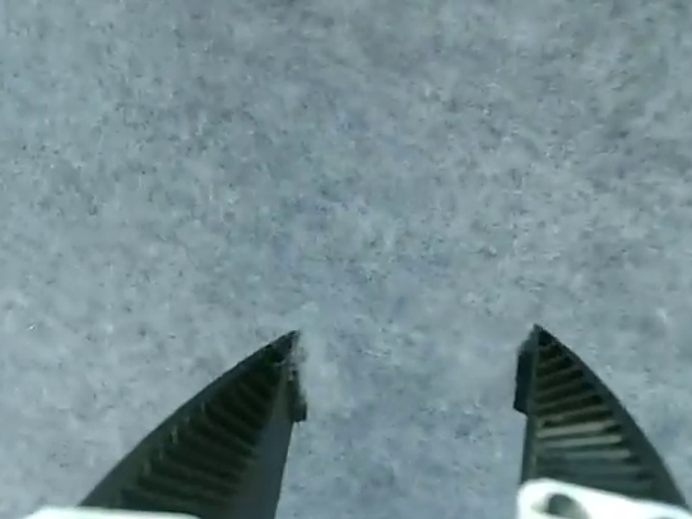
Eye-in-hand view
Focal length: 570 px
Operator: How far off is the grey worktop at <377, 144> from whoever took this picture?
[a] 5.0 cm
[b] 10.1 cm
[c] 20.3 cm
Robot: c
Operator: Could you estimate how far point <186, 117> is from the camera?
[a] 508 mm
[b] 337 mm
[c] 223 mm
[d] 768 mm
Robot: c
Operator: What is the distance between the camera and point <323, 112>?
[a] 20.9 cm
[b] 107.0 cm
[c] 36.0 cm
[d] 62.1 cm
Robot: a
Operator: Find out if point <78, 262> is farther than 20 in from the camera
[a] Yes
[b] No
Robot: b
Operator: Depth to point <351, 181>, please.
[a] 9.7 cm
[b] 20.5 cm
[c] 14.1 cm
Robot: b
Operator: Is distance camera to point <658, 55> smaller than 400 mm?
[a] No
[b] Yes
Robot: b
